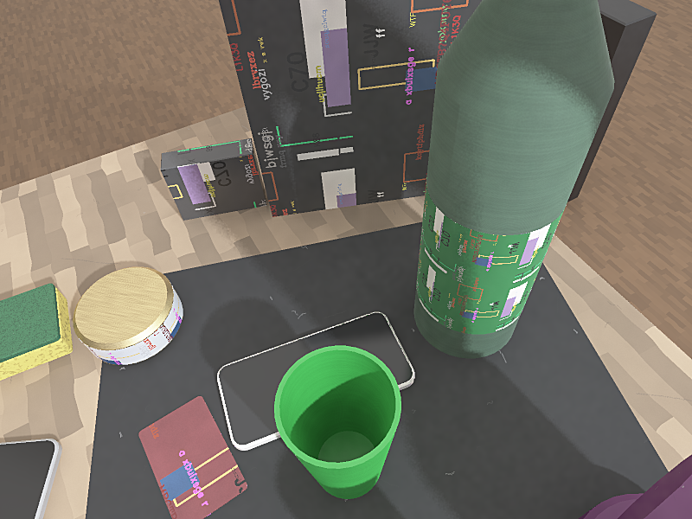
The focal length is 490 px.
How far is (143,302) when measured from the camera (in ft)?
1.380

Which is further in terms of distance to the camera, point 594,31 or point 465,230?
point 465,230

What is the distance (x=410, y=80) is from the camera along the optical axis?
1.378ft

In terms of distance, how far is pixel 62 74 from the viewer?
8.085ft

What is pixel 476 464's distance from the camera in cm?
35.7

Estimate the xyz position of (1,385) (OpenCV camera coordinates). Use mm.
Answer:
(-292, 107, 418)

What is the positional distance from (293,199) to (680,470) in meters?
0.380

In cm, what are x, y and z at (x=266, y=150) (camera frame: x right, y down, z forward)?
(-7.3, -10.1, 45.5)

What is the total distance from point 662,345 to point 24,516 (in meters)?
0.502

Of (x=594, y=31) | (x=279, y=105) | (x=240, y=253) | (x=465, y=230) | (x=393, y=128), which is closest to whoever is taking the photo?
(x=594, y=31)

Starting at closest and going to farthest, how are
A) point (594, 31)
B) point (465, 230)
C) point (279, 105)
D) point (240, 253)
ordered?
point (594, 31), point (465, 230), point (279, 105), point (240, 253)

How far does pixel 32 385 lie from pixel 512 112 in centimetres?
42.8

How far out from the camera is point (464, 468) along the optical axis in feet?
1.169

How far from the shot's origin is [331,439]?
0.370 metres

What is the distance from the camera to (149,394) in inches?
15.96

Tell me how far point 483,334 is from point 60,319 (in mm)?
360

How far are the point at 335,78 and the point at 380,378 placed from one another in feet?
0.820

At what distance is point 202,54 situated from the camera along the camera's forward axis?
99.02 inches

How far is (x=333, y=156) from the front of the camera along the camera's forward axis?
18.55 inches

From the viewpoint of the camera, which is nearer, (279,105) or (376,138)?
(279,105)

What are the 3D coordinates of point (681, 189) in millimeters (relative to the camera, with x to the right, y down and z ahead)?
(1184, -246, 1742)

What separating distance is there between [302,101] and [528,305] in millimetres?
267
